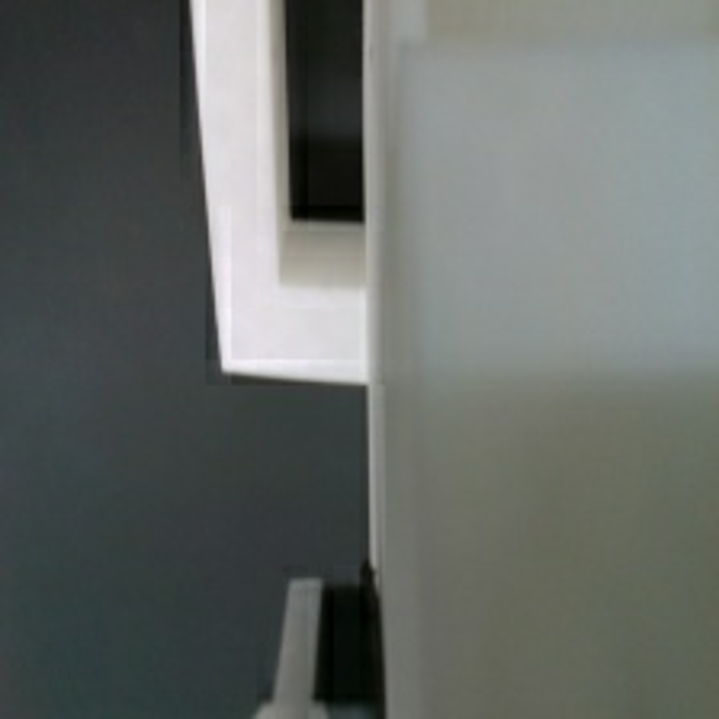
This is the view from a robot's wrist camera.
Query: The point at (x=162, y=556) and the point at (x=319, y=431): distance? (Unit: inches) Roughly is fine. Just the number.
Result: 3
Query: Find the distance between the point at (x=319, y=431) and the camera. (Unit: inches) Roughly is fine. Just the number.
Result: 8
Query: Say which is nearer to the lens: the point at (x=168, y=40) or the point at (x=210, y=537).
Result: point at (x=168, y=40)
Query: Tell me the distance between the camera and the point at (x=364, y=271). (Unit: inches) Roughly is fine. Just the number.
Result: 7
Query: Estimate the distance that separates the point at (x=155, y=309) and the point at (x=168, y=40). (Unit: inches) Roughly is fine. Just the number.
Result: 2
